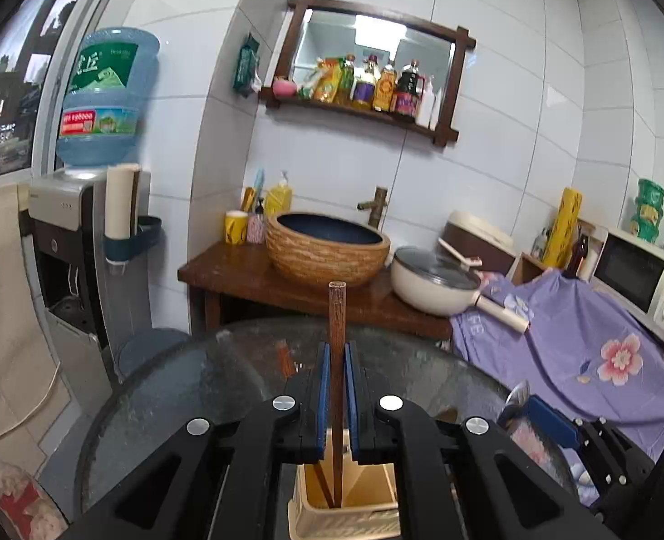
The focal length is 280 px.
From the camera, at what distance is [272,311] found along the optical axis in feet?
2.55

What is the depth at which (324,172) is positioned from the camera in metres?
1.04

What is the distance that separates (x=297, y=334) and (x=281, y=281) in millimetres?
238

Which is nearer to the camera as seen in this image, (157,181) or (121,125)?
(121,125)

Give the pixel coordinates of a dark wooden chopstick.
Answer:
(337,335)

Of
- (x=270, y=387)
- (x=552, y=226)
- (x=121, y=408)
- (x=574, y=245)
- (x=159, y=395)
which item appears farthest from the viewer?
(x=552, y=226)

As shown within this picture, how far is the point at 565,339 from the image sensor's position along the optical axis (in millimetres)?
641

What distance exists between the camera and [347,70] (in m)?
0.82

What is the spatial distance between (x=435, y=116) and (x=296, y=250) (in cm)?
73.2

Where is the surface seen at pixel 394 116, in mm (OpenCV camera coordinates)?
(216, -540, 856)

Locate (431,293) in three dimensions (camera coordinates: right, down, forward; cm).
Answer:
(26.4, 6.1, 70.7)

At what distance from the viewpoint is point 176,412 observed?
1.028 ft

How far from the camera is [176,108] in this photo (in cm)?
59.8

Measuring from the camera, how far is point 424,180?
40.39 inches

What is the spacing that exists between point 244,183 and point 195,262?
17.70 inches

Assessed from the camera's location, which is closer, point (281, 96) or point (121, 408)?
point (121, 408)

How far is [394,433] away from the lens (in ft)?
0.22

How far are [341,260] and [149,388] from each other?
52.7cm
